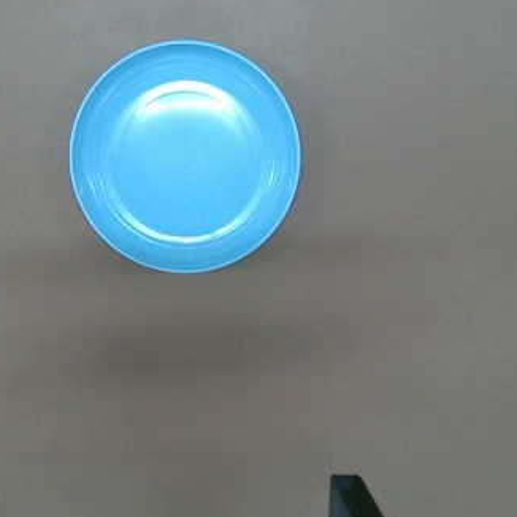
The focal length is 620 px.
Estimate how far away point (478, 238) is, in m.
0.559
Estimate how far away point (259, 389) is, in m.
0.591
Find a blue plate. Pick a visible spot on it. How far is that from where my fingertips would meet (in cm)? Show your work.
Where the fingertips would meet: pixel (150, 488), depth: about 16.4 cm
Blue plate: pixel (186, 141), depth: about 53.5 cm
Forward = object depth - fingertip depth = 53.5 - 16.4 = 37.1 cm
Right of the fingertips: about 0.8 cm
Down from the fingertips: about -16.1 cm
Total distance = sqrt(forward^2 + right^2 + down^2) = sqrt(37.1^2 + 0.8^2 + (-16.1)^2) = 40.5 cm
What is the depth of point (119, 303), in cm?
57.5
